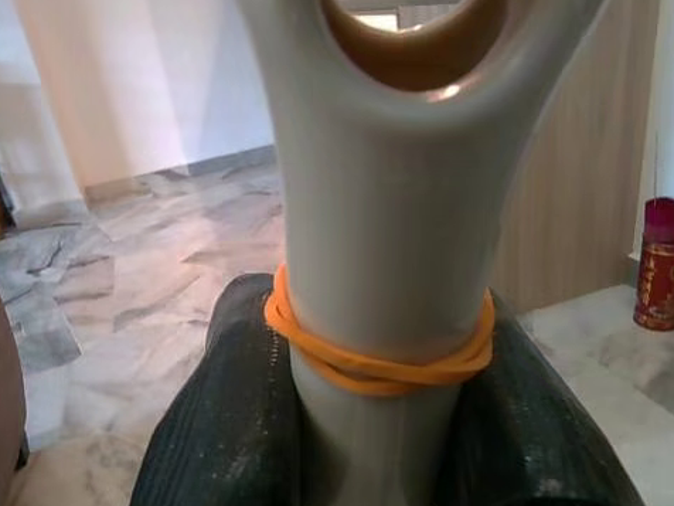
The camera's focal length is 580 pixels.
- Give the depth of point (462, 308) relative to the camera. Report lengths in inches. Just the number.
= 2.3
- How far back is point (105, 457) relative to point (312, 404), as seen by the camera in inches? Just the number.
= 44.2
- How far is point (293, 277) from me, looking through this camera in inches? Just the number.
= 2.3
- How far apart, point to point, are point (531, 356) and point (312, 404) in inches? Just the number.
= 1.2
- What is the depth value of point (419, 424) in inches? Just the number.
= 2.5
- What is the distance between the camera and point (531, 356) in inches? Just the number.
= 2.9
- the depth at point (283, 411) in inches? Just the number.
= 2.5
